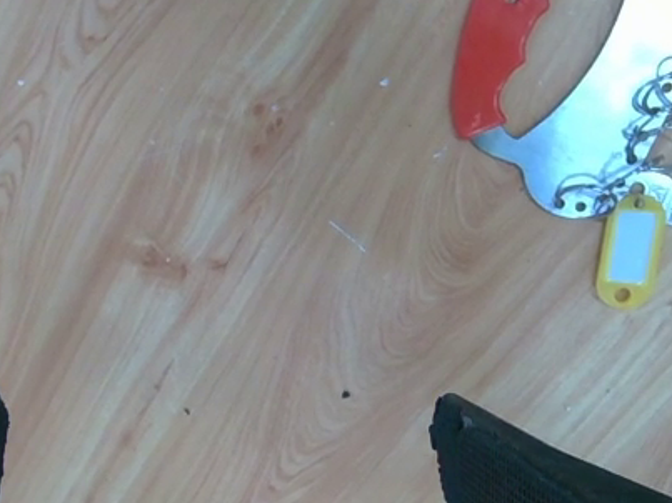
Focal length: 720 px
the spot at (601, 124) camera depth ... 32.5 centimetres
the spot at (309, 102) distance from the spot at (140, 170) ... 9.0 centimetres
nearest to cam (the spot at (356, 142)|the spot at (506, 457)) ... the spot at (506, 457)
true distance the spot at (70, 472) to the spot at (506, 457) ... 34.3 centimetres
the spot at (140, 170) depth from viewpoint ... 35.5 centimetres
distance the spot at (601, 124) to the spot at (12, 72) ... 27.9 centimetres
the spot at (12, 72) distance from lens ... 35.6 centimetres
